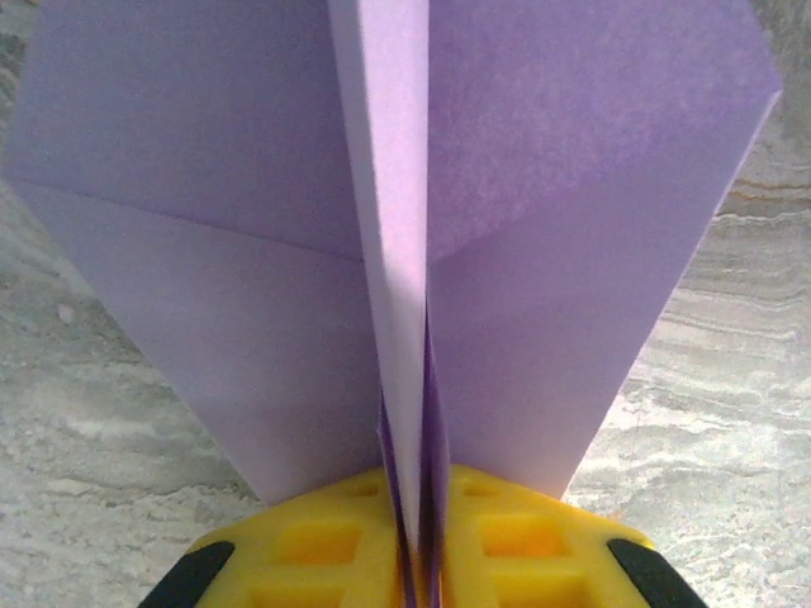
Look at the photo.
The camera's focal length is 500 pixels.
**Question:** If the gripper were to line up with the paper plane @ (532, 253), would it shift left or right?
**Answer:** right

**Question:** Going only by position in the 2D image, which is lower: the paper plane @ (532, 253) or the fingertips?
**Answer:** the fingertips

